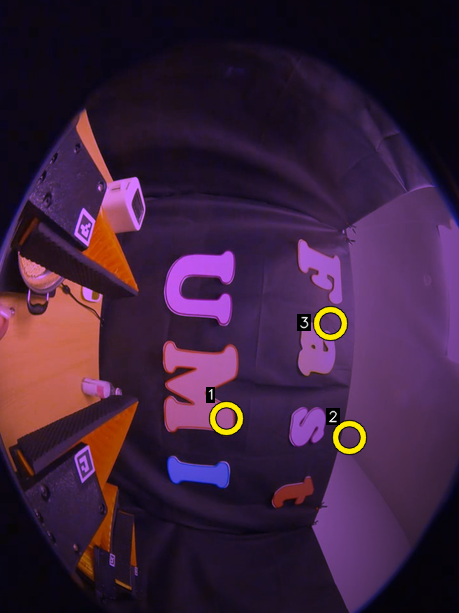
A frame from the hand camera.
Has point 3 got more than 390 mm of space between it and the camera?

Yep

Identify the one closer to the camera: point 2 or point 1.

Point 1

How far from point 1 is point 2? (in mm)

Approx. 1766 mm

